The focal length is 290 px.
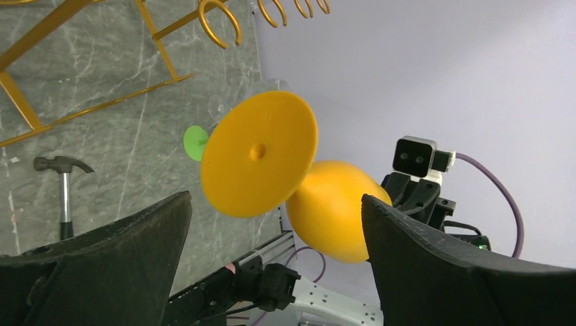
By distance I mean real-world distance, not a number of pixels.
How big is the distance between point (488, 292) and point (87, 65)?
0.537 meters

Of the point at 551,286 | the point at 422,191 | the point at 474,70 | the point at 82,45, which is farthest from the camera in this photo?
the point at 474,70

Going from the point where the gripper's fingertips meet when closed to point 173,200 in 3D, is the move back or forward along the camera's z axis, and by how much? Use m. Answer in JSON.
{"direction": "back", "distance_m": 0.021}

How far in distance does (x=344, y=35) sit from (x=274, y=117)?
28.90 inches

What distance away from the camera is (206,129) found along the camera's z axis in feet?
2.108

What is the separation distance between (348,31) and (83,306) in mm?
846

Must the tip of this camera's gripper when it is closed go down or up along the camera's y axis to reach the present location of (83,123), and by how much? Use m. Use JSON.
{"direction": "up", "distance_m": 0.077}

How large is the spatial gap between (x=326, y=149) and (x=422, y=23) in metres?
0.391

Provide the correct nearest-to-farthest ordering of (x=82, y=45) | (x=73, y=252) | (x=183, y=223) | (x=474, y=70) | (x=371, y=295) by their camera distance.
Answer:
(x=73, y=252) < (x=183, y=223) < (x=82, y=45) < (x=474, y=70) < (x=371, y=295)

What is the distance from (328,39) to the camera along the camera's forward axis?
32.17 inches

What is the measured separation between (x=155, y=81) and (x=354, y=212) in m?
0.477

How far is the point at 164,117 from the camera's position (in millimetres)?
547

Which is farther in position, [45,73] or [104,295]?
[45,73]

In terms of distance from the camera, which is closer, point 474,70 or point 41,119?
point 41,119

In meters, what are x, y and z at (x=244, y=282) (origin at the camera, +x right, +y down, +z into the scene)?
(-0.092, 0.255, 0.633)

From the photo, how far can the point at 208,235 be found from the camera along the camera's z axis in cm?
61.3

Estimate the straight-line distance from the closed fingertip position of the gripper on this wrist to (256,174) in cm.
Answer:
1.7

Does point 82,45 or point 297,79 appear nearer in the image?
point 82,45

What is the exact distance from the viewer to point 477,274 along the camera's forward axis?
0.190ft

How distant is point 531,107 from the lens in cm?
61.3

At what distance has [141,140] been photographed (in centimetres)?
50.0

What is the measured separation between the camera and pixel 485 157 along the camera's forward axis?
658 millimetres

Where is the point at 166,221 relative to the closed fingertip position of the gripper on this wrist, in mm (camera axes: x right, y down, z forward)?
(-44, 6, -29)

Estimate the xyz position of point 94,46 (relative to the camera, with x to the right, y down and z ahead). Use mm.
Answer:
(-297, -182, 446)

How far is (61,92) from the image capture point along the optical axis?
0.400 metres

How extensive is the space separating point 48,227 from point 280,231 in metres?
0.586

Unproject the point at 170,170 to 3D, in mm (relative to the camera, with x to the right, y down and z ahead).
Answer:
(-218, 10, 546)
